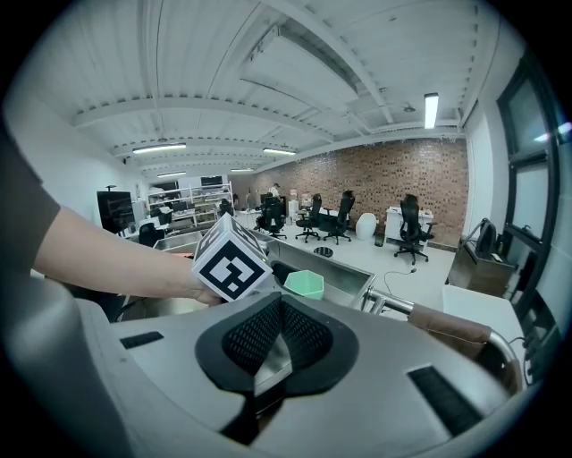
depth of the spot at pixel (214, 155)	4.22 m
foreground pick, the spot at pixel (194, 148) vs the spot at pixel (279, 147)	the spot at pixel (194, 148)
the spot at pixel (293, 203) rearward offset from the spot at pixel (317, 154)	0.77 m
